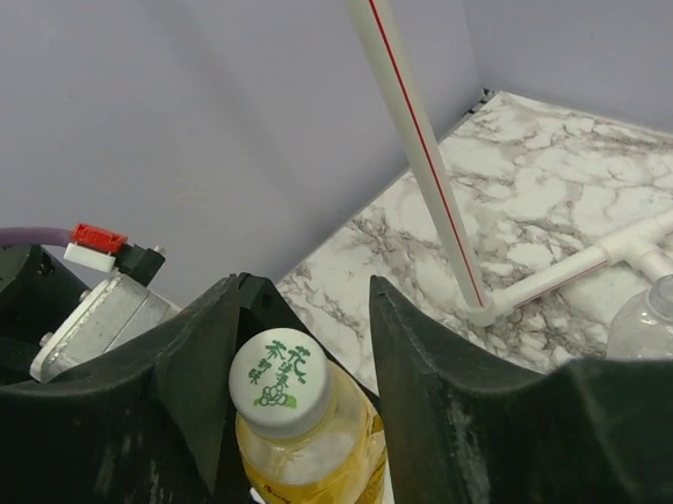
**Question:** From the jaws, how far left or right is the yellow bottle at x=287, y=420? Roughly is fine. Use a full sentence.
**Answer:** Laterally, the yellow bottle at x=287, y=420 lies away from the gripper tips by 5 millimeters left.

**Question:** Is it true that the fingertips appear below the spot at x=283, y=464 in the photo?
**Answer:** No.

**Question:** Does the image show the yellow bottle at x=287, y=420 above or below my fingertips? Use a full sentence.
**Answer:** The yellow bottle at x=287, y=420 appears below the fingertips in the image.

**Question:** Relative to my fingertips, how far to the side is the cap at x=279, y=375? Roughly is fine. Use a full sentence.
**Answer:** The left-right offset of the cap at x=279, y=375 with respect to the end effector is 7 millimeters left.

